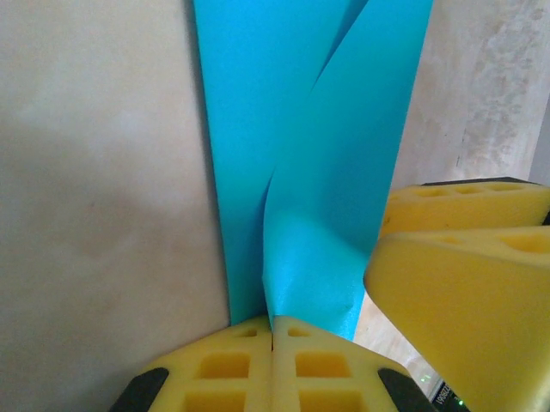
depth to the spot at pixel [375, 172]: 10cm
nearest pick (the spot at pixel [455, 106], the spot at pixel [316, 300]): the spot at pixel [316, 300]
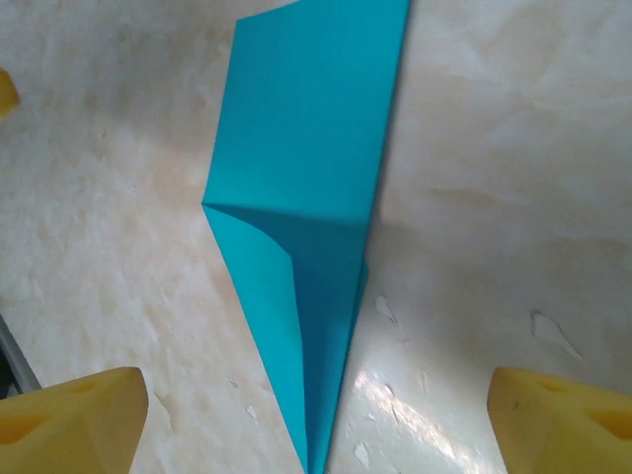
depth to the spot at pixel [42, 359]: 30cm
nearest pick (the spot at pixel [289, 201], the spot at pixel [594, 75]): the spot at pixel [594, 75]
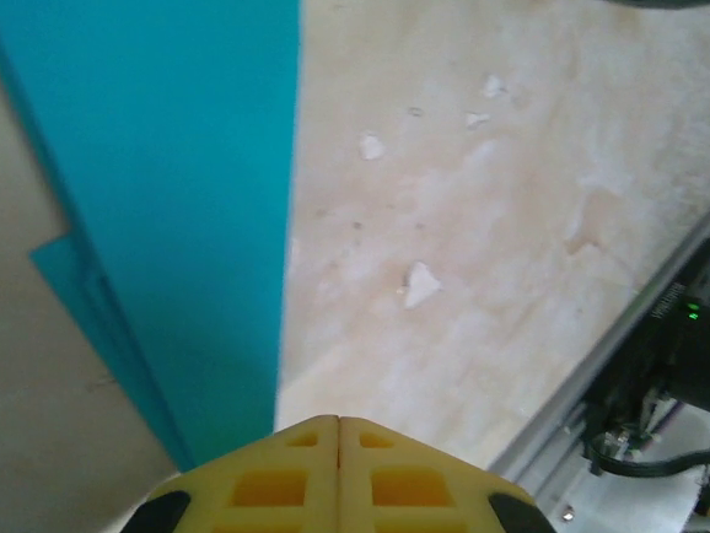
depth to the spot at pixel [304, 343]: 11cm
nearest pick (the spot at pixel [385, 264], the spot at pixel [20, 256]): the spot at pixel [20, 256]
